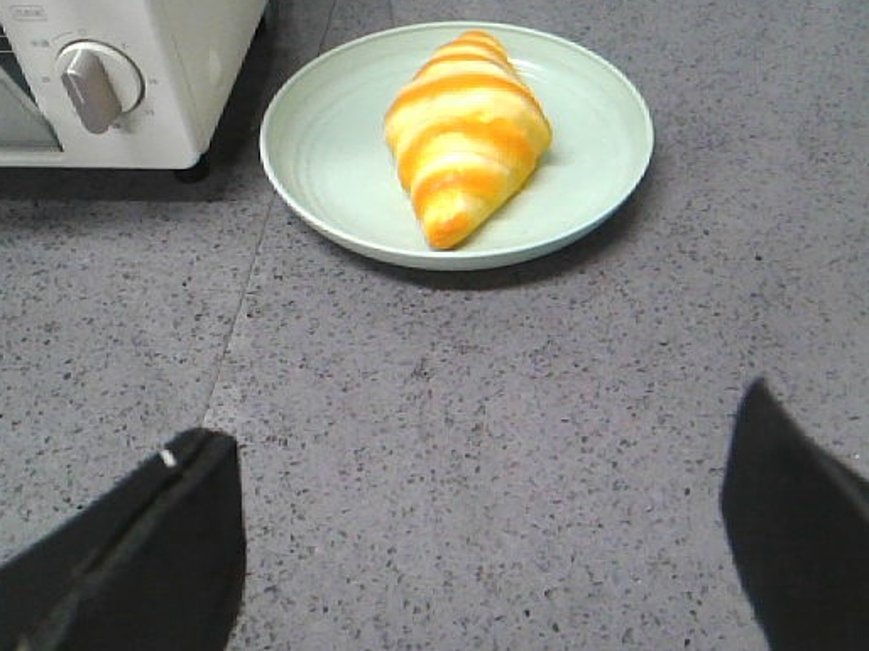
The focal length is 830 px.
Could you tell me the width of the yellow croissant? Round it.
3 in
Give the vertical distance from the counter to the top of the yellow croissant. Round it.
2 in
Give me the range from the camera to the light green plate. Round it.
17 in
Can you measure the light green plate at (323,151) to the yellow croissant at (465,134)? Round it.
4 in
